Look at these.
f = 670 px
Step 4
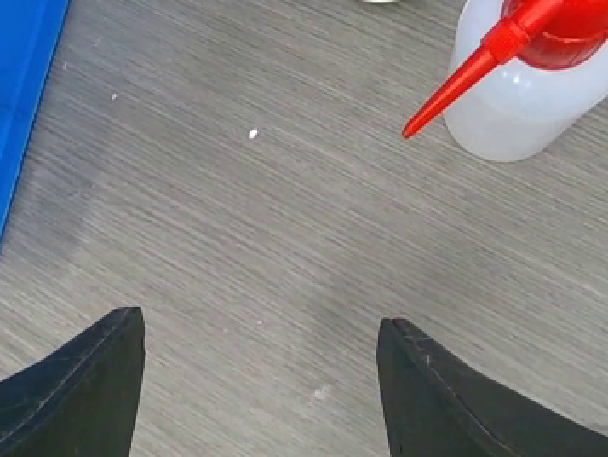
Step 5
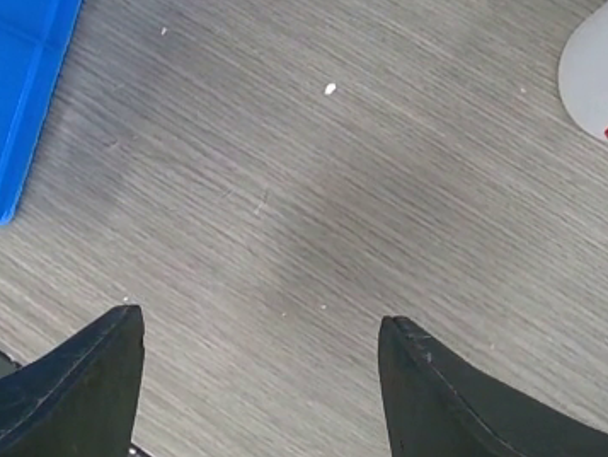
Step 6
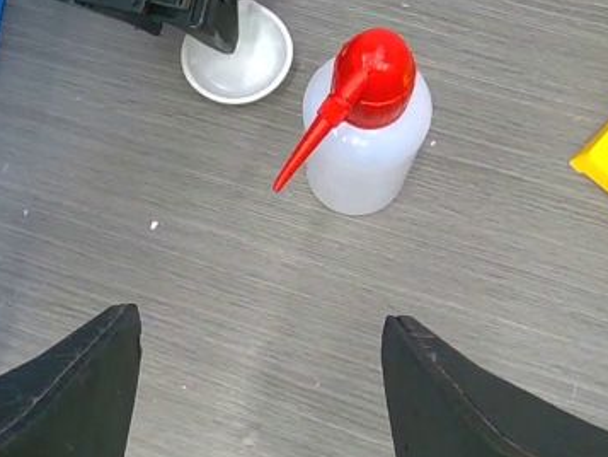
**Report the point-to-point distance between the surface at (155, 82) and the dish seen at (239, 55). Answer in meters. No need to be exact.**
approx. 0.06 metres

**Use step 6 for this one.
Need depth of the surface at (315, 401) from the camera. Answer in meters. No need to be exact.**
approx. 0.37 metres

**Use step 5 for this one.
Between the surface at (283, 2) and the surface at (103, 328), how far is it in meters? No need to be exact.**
approx. 0.21 metres

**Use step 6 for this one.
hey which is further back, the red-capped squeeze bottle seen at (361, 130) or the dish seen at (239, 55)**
the dish

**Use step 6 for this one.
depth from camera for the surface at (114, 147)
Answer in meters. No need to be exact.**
approx. 0.41 metres

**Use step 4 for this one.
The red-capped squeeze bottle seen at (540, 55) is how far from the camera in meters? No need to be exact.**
approx. 0.21 metres

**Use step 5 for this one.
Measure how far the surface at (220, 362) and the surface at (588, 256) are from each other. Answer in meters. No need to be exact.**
approx. 0.17 metres

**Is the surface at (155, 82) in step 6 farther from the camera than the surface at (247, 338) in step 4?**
yes

